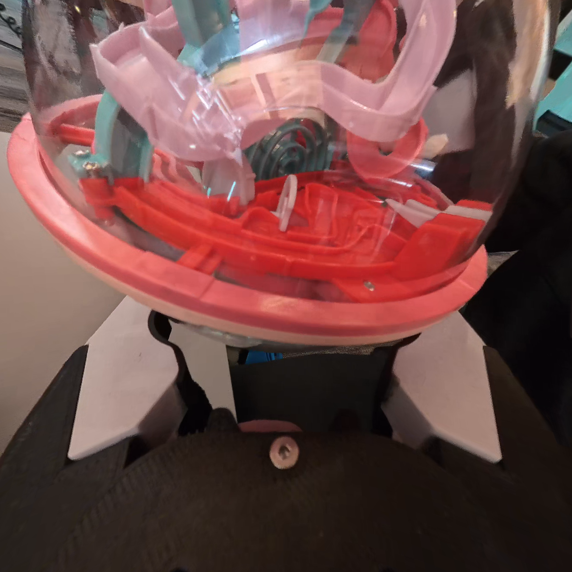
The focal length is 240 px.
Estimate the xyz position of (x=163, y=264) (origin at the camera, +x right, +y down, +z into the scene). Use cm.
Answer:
(-3.1, -0.5, 6.1)

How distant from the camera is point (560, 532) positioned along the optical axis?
0.042 metres

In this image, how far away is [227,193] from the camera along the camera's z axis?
6.4 centimetres

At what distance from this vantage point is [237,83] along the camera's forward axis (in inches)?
2.39

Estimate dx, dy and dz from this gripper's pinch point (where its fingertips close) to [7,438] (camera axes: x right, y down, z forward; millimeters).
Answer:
(-217, 134, 35)

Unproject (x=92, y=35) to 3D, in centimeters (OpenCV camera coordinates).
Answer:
(-4.9, -6.4, 6.1)

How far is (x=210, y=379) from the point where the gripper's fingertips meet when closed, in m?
0.176

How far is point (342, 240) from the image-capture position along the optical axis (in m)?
0.068

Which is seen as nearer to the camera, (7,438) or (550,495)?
(550,495)

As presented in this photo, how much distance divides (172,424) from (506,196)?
0.119m

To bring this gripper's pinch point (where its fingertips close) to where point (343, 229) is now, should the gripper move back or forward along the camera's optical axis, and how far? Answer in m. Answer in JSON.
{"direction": "back", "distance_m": 0.092}

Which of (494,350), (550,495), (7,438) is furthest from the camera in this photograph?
(7,438)

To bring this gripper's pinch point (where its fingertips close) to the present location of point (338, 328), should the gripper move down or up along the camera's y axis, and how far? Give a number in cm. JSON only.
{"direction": "down", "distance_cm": 2.6}

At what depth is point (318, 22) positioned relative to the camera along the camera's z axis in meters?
0.058

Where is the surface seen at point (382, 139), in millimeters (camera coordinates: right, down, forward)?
(26, -40, 66)

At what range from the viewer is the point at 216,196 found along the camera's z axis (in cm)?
6.4

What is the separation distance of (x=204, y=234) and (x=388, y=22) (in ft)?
0.216

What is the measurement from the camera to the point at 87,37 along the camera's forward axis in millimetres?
62

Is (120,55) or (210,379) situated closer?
(120,55)

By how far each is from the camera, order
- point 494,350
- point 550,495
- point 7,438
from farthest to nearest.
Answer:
1. point 7,438
2. point 494,350
3. point 550,495

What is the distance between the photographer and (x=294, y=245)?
0.212 ft

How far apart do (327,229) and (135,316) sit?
3.03 inches

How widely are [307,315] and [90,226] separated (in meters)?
0.058

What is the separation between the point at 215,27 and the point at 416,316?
0.086 m

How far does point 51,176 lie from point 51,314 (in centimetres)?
26.1

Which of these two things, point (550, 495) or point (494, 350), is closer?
point (550, 495)

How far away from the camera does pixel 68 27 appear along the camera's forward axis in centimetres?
6.1
